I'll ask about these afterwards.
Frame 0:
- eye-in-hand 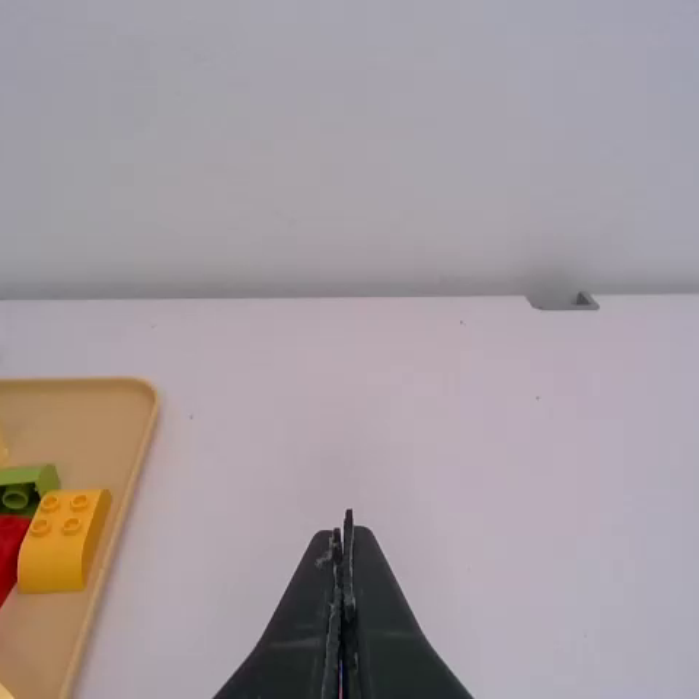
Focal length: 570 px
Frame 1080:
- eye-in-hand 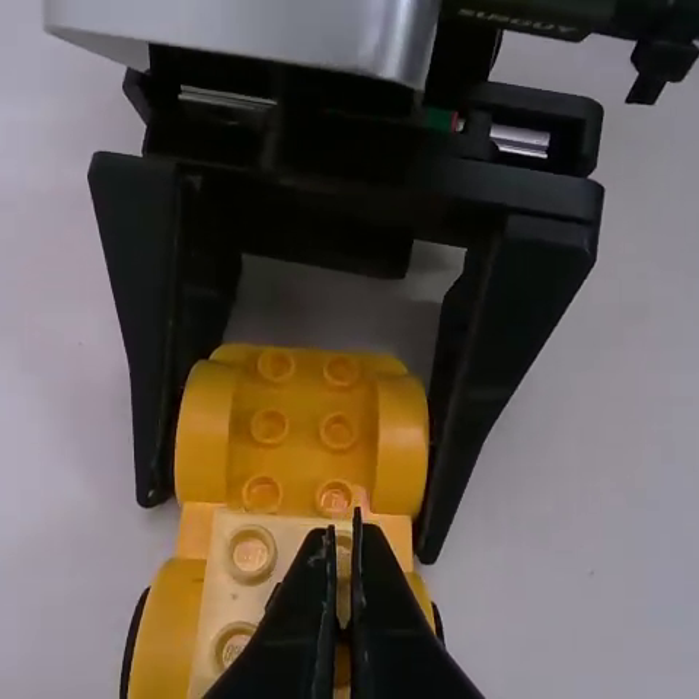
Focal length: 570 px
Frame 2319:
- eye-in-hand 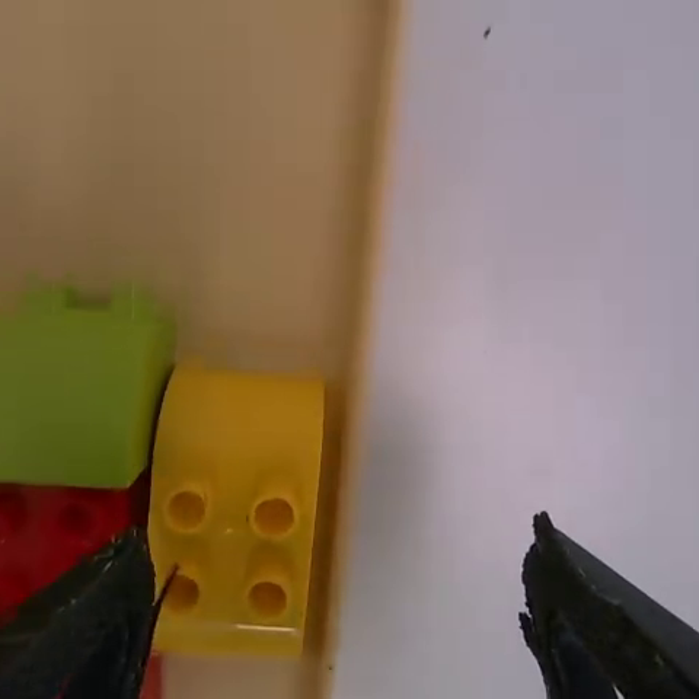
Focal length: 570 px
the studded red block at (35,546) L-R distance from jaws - Left 6 cm
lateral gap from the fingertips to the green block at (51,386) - Left 5 cm
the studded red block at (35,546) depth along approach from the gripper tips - 1 cm
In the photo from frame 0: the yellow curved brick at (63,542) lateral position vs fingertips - Left 14 cm
